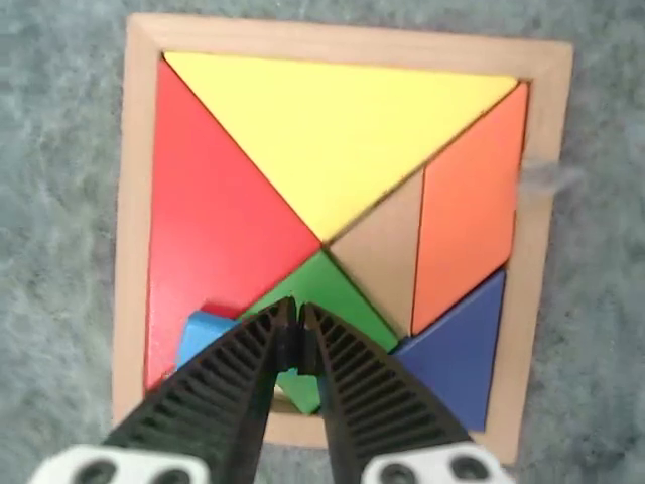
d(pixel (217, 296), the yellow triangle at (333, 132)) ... 0.063 m
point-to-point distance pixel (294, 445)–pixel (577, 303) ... 0.100 m
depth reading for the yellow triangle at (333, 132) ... 0.138 m
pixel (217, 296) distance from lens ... 0.145 m
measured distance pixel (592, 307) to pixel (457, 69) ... 0.084 m
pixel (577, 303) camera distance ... 0.142 m
